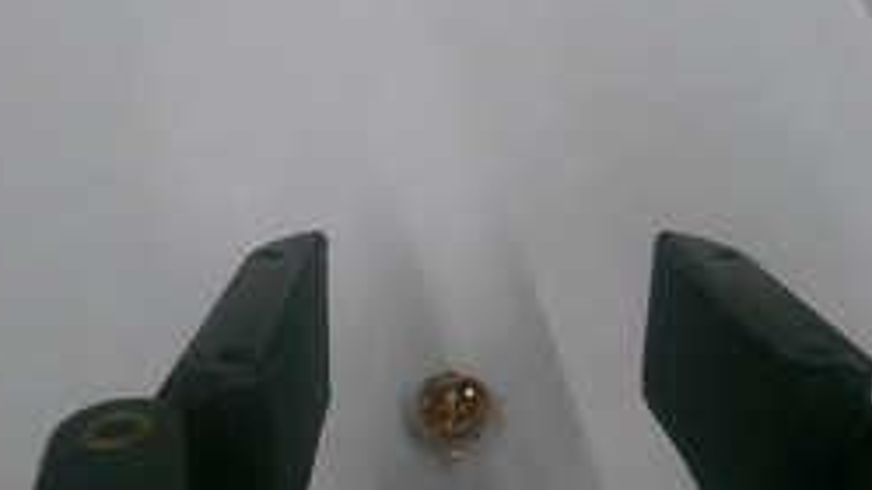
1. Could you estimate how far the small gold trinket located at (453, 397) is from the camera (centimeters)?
12.5 centimeters
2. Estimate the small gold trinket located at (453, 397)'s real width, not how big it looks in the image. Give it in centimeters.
1.1 centimeters
